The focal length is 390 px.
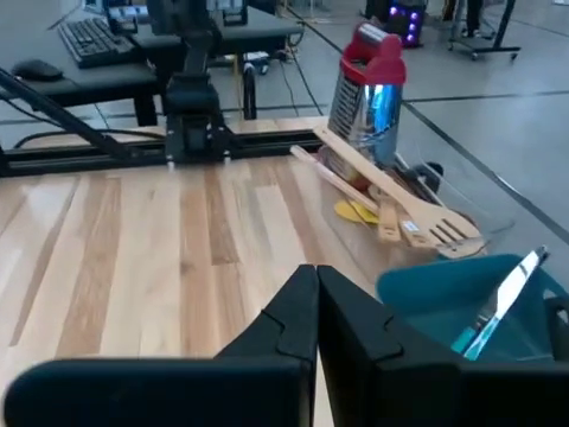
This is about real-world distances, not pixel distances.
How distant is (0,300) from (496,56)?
532.2cm

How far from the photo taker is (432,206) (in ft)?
1.754

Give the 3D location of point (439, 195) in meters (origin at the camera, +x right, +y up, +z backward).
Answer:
(0.282, 0.034, -0.705)

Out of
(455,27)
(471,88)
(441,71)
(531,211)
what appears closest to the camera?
(531,211)

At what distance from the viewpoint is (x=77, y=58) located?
0.987 meters

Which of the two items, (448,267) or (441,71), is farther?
(441,71)

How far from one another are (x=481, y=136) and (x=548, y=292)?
2.805 metres

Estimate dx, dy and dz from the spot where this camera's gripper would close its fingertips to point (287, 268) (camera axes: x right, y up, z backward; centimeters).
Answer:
(-0.5, -5.8, -42.7)

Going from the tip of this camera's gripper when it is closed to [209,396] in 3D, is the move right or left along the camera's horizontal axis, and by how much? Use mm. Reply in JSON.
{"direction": "left", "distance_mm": 16}

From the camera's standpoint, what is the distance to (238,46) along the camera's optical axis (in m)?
1.056

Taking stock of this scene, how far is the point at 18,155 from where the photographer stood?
0.715 meters

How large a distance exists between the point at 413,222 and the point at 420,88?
11.499 ft

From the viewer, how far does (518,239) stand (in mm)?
1965

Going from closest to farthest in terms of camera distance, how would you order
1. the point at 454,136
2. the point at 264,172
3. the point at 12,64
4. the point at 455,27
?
the point at 264,172 < the point at 12,64 < the point at 454,136 < the point at 455,27

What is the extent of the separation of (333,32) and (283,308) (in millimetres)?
5380

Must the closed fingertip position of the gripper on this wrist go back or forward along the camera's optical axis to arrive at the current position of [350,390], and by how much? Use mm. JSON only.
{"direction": "back", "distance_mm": 40}

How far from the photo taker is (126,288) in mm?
494

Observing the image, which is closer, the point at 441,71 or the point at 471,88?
the point at 471,88

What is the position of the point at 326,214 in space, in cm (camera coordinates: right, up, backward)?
(6.9, -0.1, -64.1)

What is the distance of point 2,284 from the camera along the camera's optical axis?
0.490 m

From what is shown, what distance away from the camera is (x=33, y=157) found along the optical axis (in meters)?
0.719

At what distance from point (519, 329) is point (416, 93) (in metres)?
3.411

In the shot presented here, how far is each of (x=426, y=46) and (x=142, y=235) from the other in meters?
5.030

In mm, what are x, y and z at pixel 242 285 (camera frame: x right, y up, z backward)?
(-56, -95, -509)

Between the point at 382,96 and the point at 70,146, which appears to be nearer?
the point at 382,96

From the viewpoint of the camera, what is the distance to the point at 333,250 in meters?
0.569

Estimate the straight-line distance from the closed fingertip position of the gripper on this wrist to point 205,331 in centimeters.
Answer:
37.4
